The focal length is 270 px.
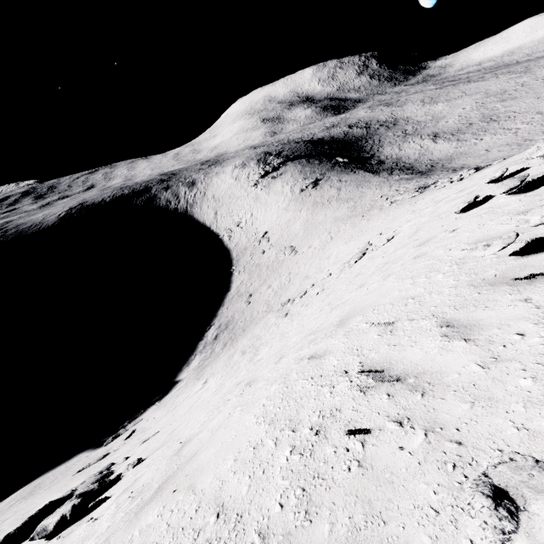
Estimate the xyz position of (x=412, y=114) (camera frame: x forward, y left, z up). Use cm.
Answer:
(7894, -4083, 4576)

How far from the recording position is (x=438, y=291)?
4.47 meters

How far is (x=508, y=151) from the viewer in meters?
37.7

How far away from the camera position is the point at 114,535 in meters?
3.01

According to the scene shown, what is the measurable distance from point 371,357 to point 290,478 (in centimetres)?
183

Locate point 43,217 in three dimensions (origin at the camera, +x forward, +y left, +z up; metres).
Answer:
(67.50, 56.64, 13.61)

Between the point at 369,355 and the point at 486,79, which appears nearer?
the point at 369,355

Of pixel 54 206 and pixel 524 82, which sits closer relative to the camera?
pixel 524 82

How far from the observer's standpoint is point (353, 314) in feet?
19.0

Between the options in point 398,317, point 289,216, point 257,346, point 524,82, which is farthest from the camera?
point 524,82

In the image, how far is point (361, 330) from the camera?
4676 millimetres

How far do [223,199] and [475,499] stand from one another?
65.8m

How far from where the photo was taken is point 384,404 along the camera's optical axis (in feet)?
9.08

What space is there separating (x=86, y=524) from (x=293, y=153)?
69424mm

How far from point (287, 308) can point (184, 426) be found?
54.7ft

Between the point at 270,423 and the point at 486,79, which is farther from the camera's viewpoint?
the point at 486,79

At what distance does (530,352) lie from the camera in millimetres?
2402

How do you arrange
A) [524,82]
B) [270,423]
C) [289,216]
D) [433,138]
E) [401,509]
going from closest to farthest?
[401,509]
[270,423]
[289,216]
[433,138]
[524,82]

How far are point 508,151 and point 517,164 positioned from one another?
38.0m

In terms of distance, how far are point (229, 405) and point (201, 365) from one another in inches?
811

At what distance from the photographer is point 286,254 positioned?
4147 centimetres

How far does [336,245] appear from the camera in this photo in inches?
1273

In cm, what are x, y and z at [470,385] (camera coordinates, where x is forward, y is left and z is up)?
(242, -176, -101)
